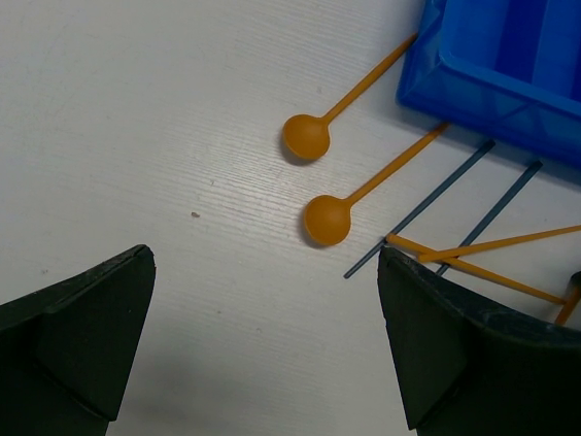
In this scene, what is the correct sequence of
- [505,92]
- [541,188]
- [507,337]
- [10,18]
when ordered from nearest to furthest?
[507,337] → [505,92] → [10,18] → [541,188]

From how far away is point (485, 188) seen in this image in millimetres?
371

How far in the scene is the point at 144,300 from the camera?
139 millimetres

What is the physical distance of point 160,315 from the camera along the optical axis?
1.024 ft

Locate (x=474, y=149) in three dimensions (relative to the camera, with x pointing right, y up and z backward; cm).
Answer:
(16.9, 6.3, -37.3)

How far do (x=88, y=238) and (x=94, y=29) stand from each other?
0.573 ft

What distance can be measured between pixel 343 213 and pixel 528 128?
0.17m

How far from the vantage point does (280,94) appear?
34.7 centimetres

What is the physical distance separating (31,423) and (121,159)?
27.1 cm

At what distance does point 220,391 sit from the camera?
1.029 ft

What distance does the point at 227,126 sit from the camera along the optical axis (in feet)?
1.10

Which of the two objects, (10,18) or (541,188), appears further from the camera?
(541,188)

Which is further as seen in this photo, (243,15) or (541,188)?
(541,188)

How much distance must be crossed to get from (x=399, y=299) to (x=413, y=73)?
27.3 cm

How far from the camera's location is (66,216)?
0.31 m

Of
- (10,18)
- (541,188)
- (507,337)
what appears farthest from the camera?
(541,188)

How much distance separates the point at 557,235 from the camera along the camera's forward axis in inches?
14.91

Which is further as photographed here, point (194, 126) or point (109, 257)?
point (194, 126)

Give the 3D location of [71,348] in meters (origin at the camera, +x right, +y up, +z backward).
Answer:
(-0.050, -0.030, -0.091)

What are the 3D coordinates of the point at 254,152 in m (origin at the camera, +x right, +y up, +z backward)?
(-0.030, 0.055, -0.338)

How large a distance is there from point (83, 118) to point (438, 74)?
11.02 inches

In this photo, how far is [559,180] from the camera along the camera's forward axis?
38.5 cm

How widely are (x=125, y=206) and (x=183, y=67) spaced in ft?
0.41
